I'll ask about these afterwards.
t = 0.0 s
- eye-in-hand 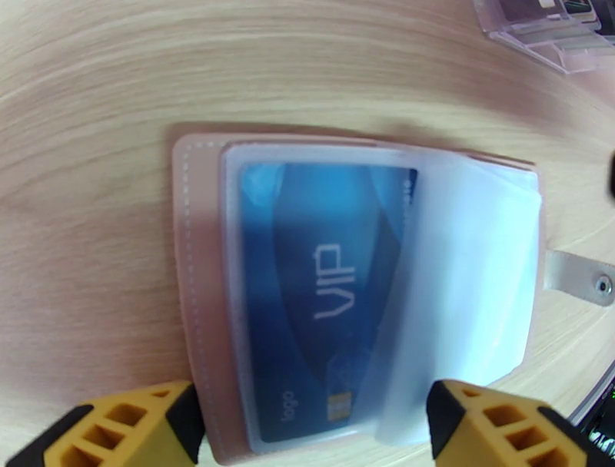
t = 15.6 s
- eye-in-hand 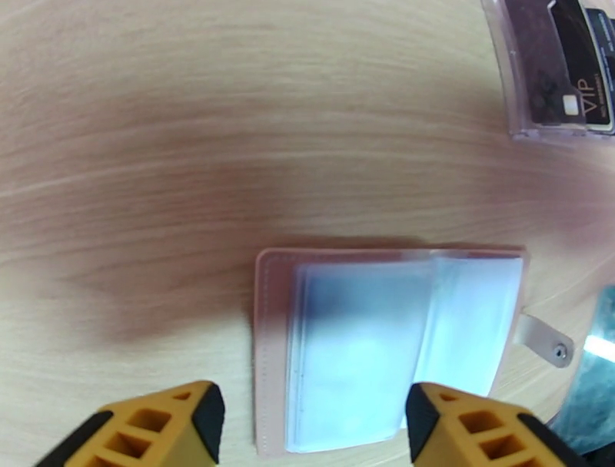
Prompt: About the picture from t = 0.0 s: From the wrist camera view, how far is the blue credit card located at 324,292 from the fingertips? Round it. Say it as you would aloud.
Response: Three centimetres.

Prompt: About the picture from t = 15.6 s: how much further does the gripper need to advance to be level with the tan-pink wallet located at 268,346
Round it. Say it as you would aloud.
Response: Three centimetres.

